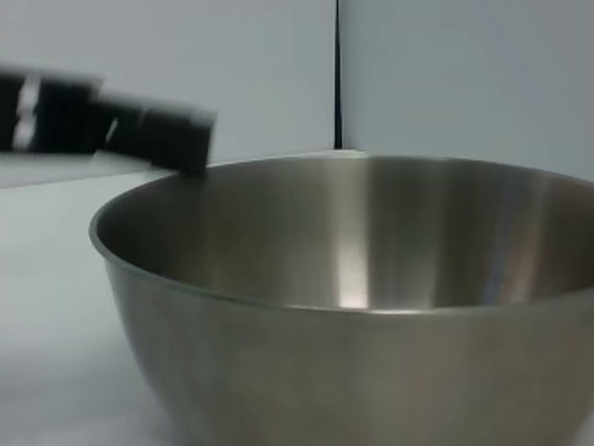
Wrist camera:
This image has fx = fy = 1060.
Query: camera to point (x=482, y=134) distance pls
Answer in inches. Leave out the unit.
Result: 32.1
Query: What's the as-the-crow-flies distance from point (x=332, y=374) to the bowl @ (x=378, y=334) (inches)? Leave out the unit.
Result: 0.9
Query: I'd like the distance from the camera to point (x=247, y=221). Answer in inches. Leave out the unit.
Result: 20.2
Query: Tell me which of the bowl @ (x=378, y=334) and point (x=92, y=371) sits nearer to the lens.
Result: bowl @ (x=378, y=334)
